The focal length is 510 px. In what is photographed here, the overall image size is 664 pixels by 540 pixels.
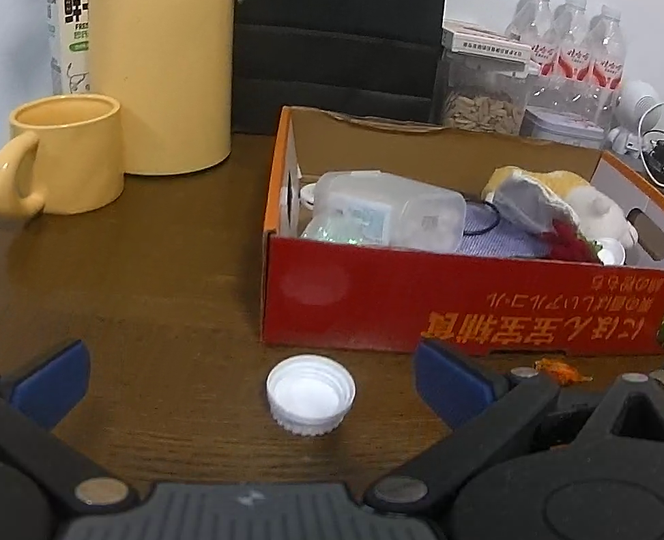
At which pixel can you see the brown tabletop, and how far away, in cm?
(147,279), 31.7 cm

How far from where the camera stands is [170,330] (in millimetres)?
281

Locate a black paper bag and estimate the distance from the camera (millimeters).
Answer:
(340, 0), 510 millimeters

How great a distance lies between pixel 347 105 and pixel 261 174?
0.161m

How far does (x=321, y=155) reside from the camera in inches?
17.94

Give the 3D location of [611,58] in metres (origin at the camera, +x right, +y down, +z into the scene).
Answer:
(0.421, -0.288, 0.617)

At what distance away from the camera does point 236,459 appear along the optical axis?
0.215 m

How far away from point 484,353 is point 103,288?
0.238 metres

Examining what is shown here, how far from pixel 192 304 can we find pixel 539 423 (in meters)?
0.248

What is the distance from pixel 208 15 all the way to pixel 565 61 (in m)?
0.492

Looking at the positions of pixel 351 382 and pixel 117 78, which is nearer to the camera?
pixel 351 382

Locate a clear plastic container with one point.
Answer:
(383, 211)

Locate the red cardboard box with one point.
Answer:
(481, 307)

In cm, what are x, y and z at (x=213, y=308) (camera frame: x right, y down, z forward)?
(-7.1, 2.4, 30.3)

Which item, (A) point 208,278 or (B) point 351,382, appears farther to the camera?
(A) point 208,278

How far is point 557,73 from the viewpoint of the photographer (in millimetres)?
621

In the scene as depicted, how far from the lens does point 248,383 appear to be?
0.839 feet

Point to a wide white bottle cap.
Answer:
[309,394]

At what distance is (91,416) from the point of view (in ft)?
0.717

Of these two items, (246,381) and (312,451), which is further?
(246,381)

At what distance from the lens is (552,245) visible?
0.320m

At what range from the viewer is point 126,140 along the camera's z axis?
418 millimetres

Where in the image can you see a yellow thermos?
[163, 33]
